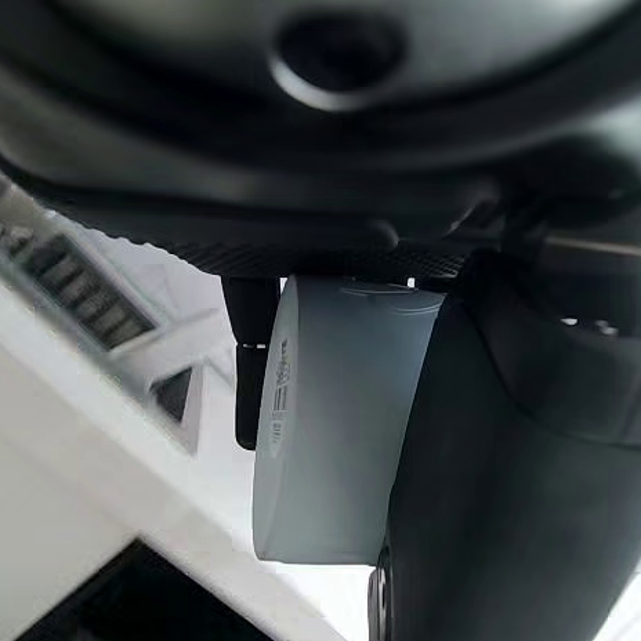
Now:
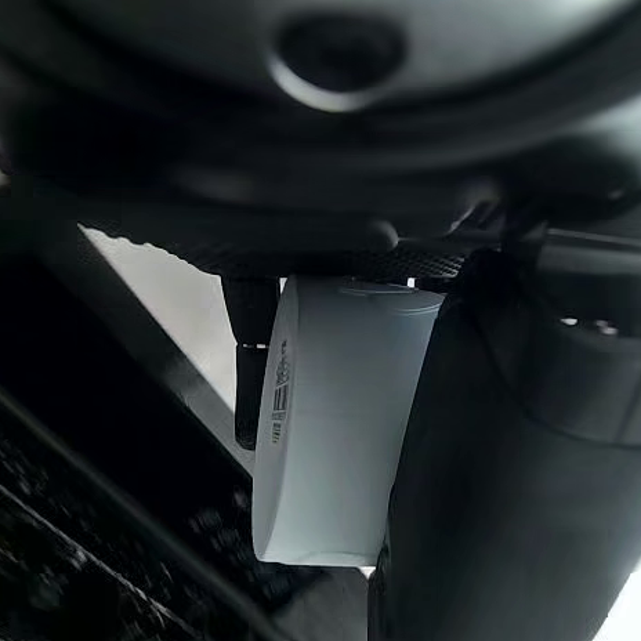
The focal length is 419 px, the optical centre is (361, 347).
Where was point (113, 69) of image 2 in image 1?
on the gripper
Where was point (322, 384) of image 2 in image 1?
moved
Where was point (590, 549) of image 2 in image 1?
on the gripper
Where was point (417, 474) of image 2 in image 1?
on the gripper
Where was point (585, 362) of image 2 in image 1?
on the gripper
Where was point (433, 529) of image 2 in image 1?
on the gripper
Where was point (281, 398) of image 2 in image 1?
on the gripper
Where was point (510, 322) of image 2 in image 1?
on the gripper
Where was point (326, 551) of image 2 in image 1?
moved
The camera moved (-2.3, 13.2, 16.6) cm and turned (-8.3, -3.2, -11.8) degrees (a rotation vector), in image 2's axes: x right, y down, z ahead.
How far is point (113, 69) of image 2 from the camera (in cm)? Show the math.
Same point in image 1: it moves with the camera, so can't triangulate
Depth by eye: about 4.0 cm
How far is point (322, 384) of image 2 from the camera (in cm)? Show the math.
Same point in image 1: it moved, so can't triangulate
Depth by eye: about 8.7 cm
